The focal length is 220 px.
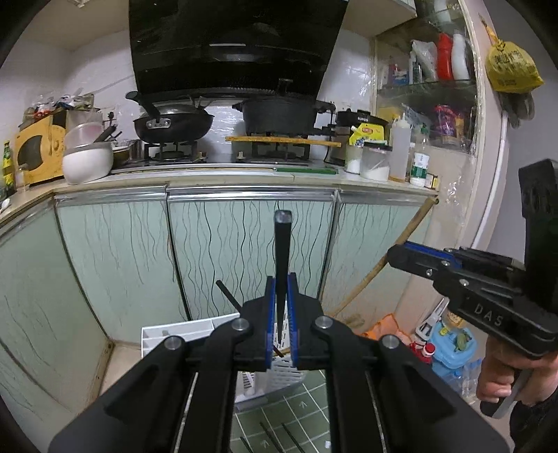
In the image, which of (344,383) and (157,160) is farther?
(157,160)

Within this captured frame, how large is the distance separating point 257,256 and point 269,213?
13.3 cm

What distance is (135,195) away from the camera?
462 millimetres

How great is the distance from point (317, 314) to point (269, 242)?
50.4cm

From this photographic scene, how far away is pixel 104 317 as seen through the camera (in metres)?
0.597

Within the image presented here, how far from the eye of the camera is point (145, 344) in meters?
0.207

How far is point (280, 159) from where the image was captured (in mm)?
747

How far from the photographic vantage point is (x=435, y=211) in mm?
652

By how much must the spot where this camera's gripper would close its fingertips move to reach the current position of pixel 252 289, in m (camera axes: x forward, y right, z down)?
(0.514, -0.082, 0.146)

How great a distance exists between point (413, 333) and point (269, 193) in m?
0.830

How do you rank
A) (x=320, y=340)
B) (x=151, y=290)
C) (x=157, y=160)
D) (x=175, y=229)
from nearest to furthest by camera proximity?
(x=320, y=340), (x=175, y=229), (x=151, y=290), (x=157, y=160)

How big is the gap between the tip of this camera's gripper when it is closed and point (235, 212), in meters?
0.428

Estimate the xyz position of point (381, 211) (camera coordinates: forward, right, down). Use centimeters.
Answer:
(60.0, 31.3, -5.9)

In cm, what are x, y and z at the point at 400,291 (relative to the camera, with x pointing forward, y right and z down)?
(78.9, 52.0, 25.8)

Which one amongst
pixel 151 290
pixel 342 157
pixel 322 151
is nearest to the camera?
pixel 151 290

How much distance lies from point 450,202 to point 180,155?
0.991 meters

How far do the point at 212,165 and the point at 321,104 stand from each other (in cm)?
43.5

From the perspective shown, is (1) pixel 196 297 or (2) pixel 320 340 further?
(1) pixel 196 297

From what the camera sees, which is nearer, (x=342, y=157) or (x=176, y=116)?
(x=176, y=116)

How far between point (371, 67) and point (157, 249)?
54.05 inches

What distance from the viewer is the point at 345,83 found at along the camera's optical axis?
0.928m

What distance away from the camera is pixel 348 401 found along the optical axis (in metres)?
0.041

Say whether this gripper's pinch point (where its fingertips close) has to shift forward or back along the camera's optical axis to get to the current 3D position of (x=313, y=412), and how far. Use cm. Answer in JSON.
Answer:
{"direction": "forward", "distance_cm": 15.2}

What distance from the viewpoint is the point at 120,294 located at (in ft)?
1.863

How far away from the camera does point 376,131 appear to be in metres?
0.759

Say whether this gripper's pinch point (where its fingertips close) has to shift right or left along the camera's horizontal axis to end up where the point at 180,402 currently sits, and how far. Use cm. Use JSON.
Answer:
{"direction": "left", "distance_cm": 3.2}

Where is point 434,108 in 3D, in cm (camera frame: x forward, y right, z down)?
(61.8, 66.0, -52.2)
